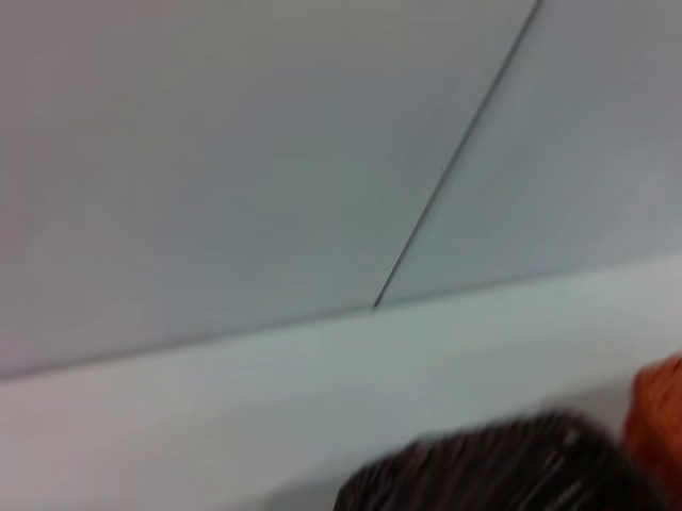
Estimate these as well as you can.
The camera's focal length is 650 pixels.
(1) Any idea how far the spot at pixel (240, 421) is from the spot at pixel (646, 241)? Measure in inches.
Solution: approx. 22.0 inches
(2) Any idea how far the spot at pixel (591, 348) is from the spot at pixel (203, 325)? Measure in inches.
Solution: approx. 17.2 inches
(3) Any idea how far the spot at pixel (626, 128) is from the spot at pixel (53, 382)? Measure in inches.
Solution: approx. 19.4 inches
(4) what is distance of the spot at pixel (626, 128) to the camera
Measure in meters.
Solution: approx. 0.551 meters
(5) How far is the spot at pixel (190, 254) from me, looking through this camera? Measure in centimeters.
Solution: approx. 43.7 centimeters
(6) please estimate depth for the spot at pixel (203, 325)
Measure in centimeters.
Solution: approx. 50.3 centimeters
